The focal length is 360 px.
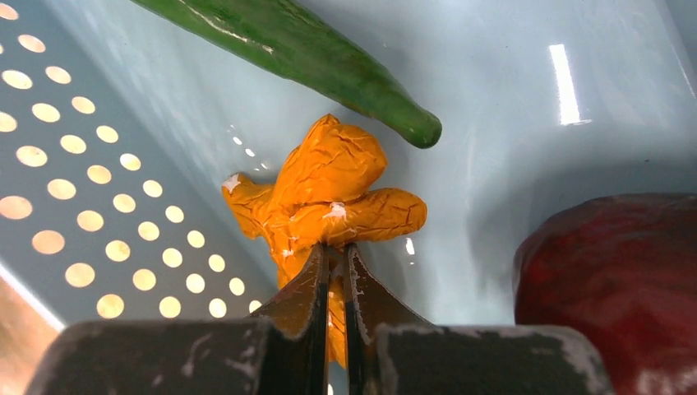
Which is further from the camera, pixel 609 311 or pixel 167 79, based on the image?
pixel 167 79

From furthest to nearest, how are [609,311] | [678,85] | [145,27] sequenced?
[145,27] > [678,85] > [609,311]

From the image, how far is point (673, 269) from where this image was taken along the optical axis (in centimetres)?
9.0

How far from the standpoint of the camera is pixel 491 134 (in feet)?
0.445

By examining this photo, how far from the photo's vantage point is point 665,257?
92 millimetres

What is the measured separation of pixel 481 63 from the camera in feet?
0.416

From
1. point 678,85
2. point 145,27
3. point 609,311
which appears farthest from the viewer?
point 145,27

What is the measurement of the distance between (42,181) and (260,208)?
77 mm

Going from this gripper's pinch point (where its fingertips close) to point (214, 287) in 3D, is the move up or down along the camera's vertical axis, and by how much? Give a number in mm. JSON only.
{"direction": "down", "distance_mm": 19}

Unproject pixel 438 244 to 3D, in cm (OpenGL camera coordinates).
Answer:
(4.0, -2.0, -16.0)

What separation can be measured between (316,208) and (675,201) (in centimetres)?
11.5

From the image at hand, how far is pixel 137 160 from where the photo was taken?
156mm

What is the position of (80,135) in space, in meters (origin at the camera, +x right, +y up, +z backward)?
(-0.108, 0.026, -0.141)

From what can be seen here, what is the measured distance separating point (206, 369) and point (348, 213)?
0.320ft

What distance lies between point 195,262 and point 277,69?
91 millimetres

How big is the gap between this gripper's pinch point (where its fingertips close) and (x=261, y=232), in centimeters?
3.5

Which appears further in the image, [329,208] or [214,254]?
[214,254]

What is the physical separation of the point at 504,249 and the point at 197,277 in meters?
0.134

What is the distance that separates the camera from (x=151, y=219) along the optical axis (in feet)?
0.495

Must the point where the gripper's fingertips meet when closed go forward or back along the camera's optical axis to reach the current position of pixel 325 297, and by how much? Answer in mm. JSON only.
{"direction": "back", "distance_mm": 55}

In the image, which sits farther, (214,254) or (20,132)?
(214,254)

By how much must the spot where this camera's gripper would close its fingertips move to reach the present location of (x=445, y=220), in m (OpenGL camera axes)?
(0.046, 0.011, -0.005)

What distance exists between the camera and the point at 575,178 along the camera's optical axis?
134mm

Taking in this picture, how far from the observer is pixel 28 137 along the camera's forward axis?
12.6cm

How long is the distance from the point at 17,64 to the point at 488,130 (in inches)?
7.11

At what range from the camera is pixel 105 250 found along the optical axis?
0.131 meters

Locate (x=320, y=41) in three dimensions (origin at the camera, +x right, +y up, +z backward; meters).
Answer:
(-0.009, 0.053, -0.119)
